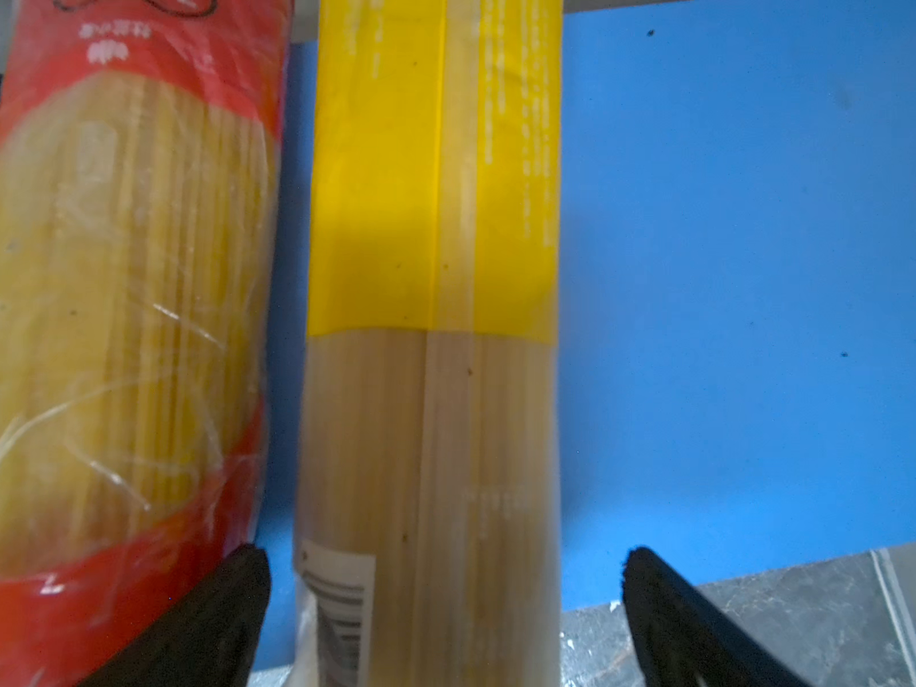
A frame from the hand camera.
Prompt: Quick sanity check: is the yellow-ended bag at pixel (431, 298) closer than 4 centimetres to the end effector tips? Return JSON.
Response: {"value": false}

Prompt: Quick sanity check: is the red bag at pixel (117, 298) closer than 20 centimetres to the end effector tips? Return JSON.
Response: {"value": true}

